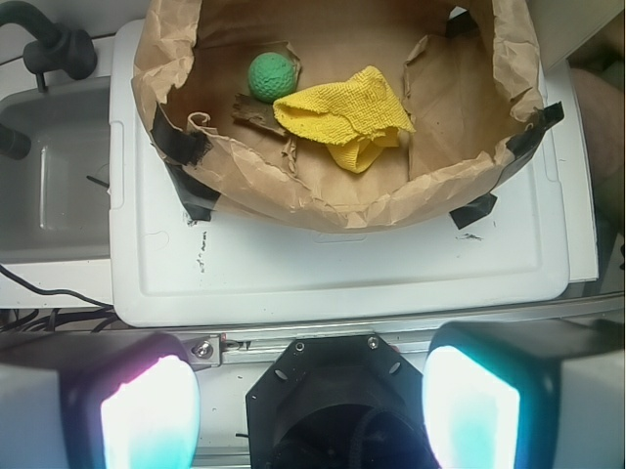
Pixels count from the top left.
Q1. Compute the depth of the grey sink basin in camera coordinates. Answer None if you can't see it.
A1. about 0.369 m

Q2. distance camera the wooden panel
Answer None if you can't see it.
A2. None

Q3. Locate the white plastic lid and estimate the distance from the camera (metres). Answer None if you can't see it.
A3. (x=343, y=269), 0.275 m

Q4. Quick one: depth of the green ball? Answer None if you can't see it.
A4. about 0.252 m

